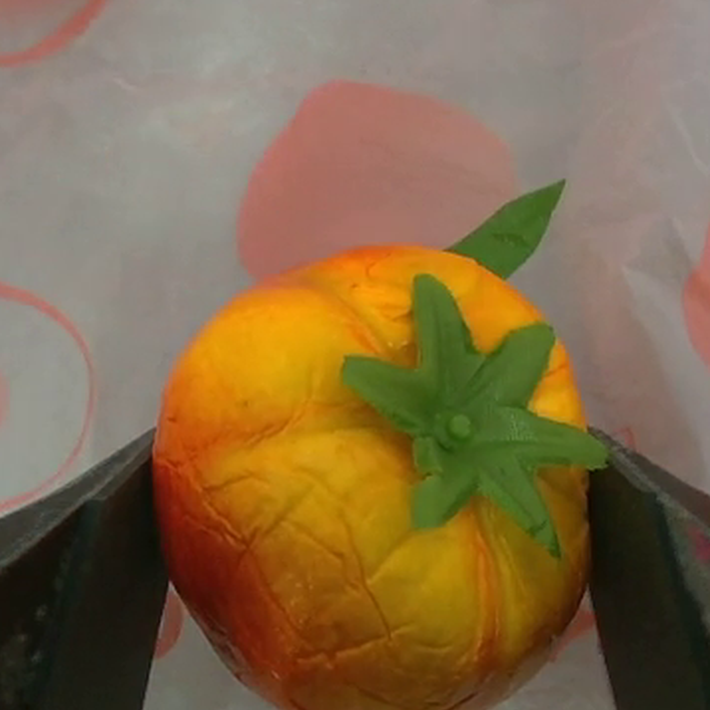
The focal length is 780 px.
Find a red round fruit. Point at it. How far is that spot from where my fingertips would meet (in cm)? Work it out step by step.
Where the fingertips would meet: pixel (377, 447), depth ≈ 14.9 cm
Red round fruit: pixel (334, 459), depth ≈ 10.7 cm
Forward = object depth - fingertip depth = 10.7 - 14.9 = -4.2 cm
Right of the fingertips ≈ -0.5 cm
Down from the fingertips ≈ -0.4 cm
Distance = sqrt(forward^2 + right^2 + down^2) = sqrt((-4.2)^2 + (-0.5)^2 + (-0.4)^2) = 4.2 cm
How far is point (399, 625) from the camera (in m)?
0.103
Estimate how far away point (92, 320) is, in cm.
20.1
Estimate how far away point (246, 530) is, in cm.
10.7
